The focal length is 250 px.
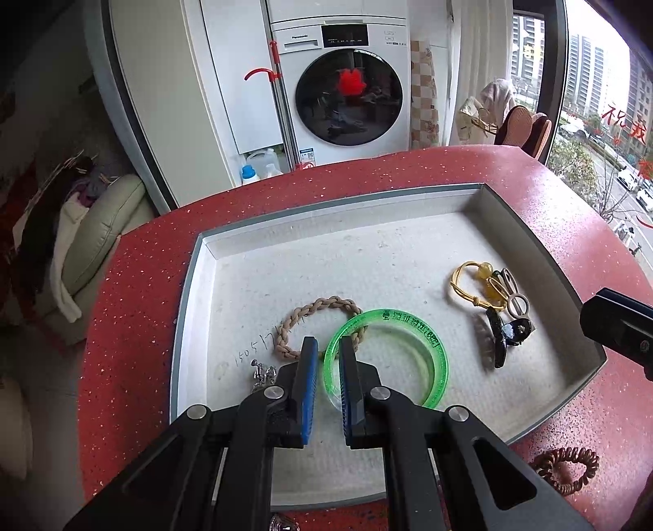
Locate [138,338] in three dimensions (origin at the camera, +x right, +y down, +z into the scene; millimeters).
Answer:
(-184, 57, 188)

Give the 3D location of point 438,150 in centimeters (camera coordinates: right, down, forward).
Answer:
(17.8, -20.9, 34.2)

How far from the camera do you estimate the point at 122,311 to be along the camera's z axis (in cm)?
21.0

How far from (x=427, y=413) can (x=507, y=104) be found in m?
1.06

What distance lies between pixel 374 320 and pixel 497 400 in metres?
0.10

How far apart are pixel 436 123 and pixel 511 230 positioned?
1269 millimetres

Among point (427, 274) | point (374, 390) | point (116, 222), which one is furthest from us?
point (116, 222)

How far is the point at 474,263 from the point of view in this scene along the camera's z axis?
0.600 ft

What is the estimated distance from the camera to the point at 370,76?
83.2 cm

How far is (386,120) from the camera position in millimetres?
1019

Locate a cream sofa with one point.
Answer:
[98, 229]

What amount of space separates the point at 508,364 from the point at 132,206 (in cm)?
101.9

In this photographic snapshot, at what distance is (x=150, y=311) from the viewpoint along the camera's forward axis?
0.673 feet

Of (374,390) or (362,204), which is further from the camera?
(362,204)

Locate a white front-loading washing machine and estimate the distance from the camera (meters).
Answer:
[347,94], 0.894 meters

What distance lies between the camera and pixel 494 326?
0.14 metres

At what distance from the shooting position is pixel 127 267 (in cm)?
25.6

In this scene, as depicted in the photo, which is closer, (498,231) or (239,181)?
(498,231)

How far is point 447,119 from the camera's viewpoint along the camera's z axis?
3.648ft
